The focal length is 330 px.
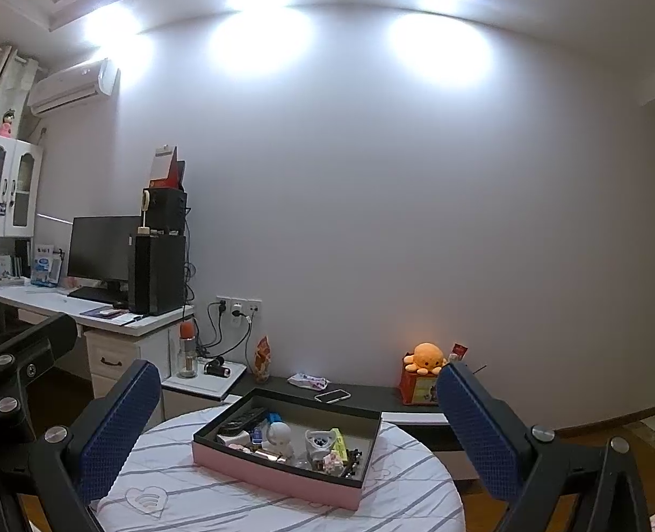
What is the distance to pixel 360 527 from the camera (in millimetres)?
346

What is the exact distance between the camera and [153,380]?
9.9 centimetres

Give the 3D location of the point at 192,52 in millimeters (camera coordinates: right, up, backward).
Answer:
(-800, 1337, -1619)

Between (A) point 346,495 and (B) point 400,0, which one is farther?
(B) point 400,0

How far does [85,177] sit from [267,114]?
1276mm

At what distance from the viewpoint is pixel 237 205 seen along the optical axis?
64.26 inches

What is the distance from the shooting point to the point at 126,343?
1.11m

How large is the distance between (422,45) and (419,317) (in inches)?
59.92

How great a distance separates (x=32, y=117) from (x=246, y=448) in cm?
297.2

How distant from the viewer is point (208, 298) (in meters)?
1.66

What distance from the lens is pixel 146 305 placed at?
1.32 meters

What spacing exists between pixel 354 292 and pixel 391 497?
1229mm

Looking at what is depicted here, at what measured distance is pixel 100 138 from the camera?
166.7 centimetres

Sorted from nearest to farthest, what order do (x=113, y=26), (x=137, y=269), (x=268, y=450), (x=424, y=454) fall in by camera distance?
1. (x=268, y=450)
2. (x=424, y=454)
3. (x=137, y=269)
4. (x=113, y=26)

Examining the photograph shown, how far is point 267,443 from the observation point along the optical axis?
493 millimetres

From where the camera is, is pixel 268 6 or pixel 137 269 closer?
pixel 137 269

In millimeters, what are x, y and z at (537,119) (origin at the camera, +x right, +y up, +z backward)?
(1267, 857, -1536)

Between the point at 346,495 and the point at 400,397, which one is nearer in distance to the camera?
the point at 346,495

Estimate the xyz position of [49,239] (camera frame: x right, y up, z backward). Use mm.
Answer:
(-1939, 197, -1715)

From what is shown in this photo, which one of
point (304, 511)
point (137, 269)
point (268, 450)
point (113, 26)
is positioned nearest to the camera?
point (304, 511)

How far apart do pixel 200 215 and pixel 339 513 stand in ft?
5.17

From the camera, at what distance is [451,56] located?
1.55 metres

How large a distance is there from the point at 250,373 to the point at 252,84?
5.146ft
